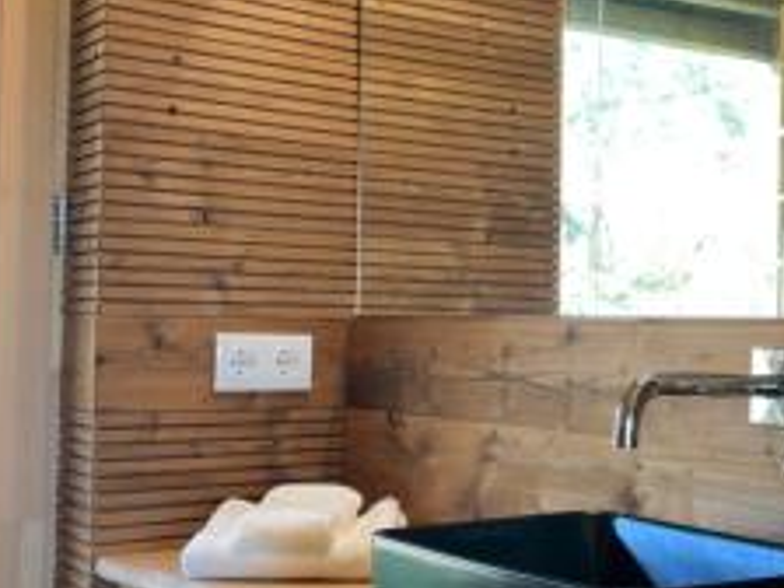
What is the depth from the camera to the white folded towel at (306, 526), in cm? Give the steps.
Edges: (201, 526), (402, 526)
Real size parallel to the image plane ≈ 27.4 cm
Size in the image = 402 − 201 = 201 px
Focal length ≈ 1300 px
Distance = focal length × real size ÷ size in the image = 1300 × 27.4 ÷ 201 = 177.2 cm
